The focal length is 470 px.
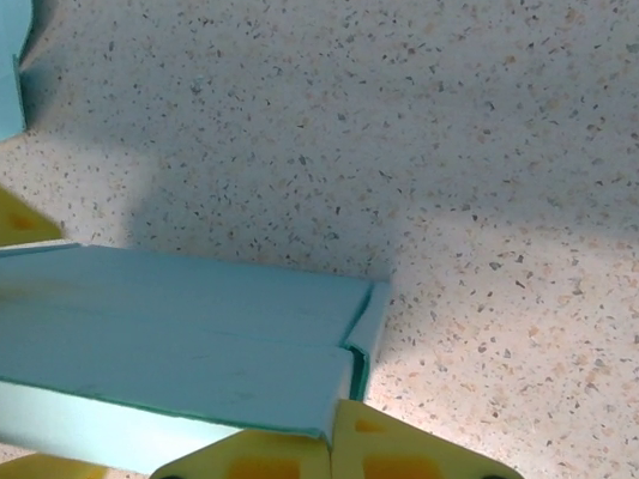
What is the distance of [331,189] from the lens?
216 millimetres

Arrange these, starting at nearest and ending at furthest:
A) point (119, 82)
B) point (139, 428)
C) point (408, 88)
point (139, 428)
point (408, 88)
point (119, 82)

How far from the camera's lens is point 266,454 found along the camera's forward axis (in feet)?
0.230

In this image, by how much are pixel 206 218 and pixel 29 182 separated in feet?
0.429

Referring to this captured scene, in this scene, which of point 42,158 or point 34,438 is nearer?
point 34,438

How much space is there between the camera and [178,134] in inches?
9.72

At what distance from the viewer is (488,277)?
0.191m

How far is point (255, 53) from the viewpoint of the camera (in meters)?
0.231

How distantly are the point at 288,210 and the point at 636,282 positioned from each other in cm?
14.5

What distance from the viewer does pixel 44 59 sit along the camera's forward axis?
0.283 metres

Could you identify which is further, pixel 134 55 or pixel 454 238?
pixel 134 55

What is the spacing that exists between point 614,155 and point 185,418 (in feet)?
0.577

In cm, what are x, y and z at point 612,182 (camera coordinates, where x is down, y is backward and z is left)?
(-2.2, -17.5, -11.0)

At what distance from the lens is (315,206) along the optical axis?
218mm

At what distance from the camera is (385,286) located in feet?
0.663

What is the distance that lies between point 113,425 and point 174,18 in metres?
0.224

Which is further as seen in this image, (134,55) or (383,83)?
(134,55)

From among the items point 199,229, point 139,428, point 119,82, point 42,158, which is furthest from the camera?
point 42,158

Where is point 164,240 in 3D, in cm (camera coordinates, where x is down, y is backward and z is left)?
(0.0, -24.9, 8.2)

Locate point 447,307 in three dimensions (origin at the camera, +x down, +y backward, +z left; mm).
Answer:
(29, -196, -54)

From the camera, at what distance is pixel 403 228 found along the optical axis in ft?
0.668
